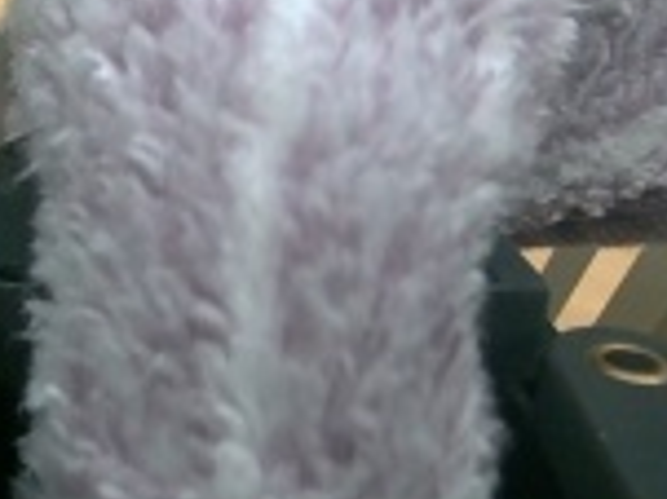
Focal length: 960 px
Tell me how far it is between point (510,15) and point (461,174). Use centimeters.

roughly 1.2 centimeters

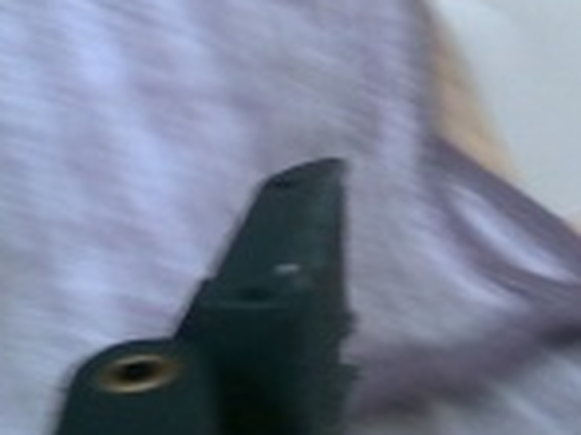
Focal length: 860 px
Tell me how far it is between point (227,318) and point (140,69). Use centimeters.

roughly 12.4 centimeters

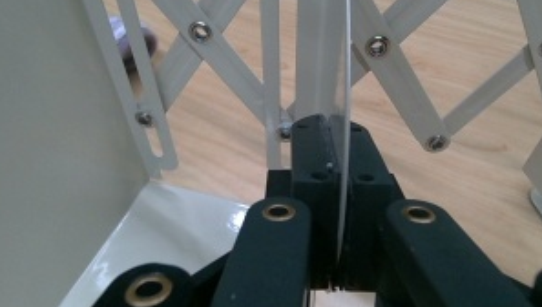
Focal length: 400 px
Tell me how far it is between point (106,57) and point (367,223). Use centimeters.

roughly 14.4 centimeters

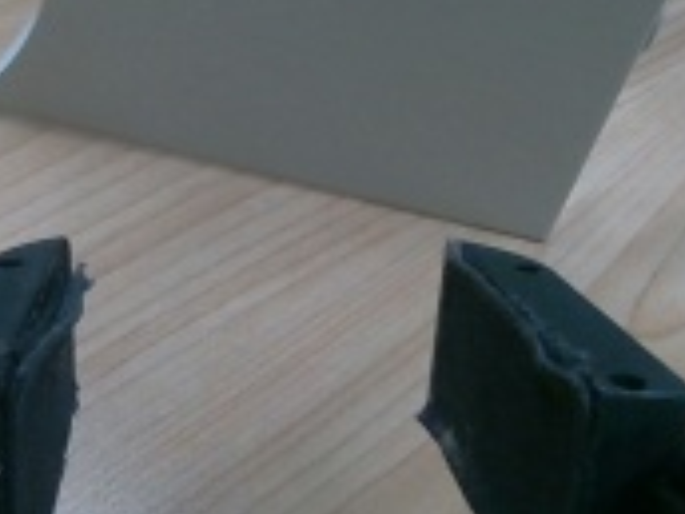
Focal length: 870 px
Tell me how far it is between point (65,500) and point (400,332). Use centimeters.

roughly 7.2 centimeters

